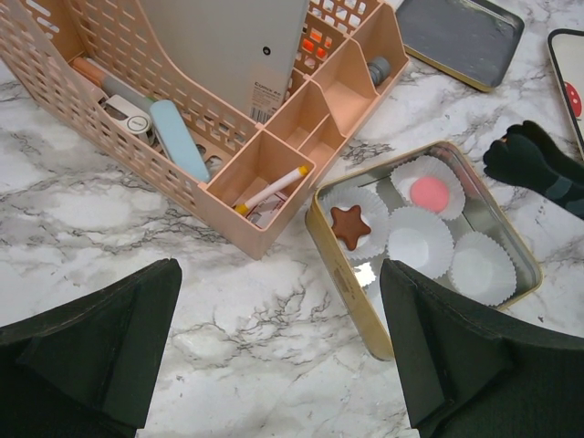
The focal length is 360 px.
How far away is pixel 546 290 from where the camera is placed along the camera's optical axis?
409 millimetres

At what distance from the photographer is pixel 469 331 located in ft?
0.24

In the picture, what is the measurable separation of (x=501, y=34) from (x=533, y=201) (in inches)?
11.72

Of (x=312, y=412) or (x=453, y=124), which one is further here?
(x=453, y=124)

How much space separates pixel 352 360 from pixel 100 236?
282 mm

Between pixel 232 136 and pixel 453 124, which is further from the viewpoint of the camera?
pixel 453 124

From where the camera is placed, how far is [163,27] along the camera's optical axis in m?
0.35

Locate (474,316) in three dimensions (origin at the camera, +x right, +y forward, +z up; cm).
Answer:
(4.3, 8.5, -2.2)

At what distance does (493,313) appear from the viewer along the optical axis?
8.8cm

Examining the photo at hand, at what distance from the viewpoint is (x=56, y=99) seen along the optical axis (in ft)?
1.17

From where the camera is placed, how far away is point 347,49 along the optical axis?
15.76 inches

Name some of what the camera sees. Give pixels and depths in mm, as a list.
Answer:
- brown star cookie (349,225): 386 mm
- pink round cookie (428,192): 420 mm
- grey tin lid (456,37): 549 mm

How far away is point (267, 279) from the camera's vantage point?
0.37 meters

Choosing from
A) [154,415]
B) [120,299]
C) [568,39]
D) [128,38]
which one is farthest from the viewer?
[568,39]

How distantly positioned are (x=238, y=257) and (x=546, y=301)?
1.151 feet

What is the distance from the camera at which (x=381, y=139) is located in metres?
0.46

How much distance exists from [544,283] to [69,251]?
1.704ft

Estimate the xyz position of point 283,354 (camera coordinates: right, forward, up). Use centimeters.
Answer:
(-1.1, 34.4, -12.6)
